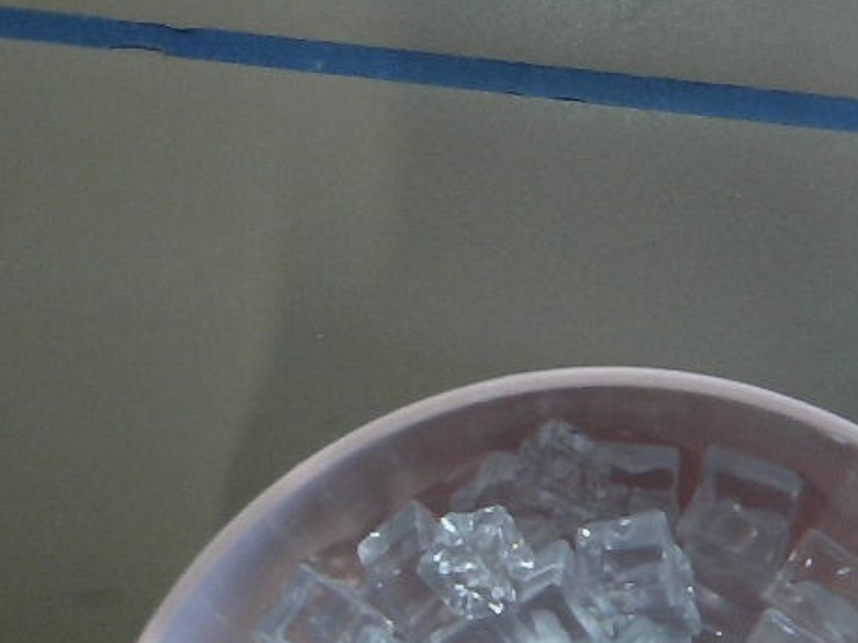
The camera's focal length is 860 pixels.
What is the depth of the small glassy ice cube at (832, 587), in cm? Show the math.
Real span: about 1.9 cm
Edge pixels: (807, 626), (853, 556)
Apparent span = sqrt((853 - 807)^2 + (626 - 556)^2) = 84 px
Depth = focal length * real span / apparent span = 860 * 1.9 / 84 = 19.5 cm
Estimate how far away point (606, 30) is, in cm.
26.3
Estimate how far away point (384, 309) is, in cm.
26.2
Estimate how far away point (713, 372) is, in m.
0.256
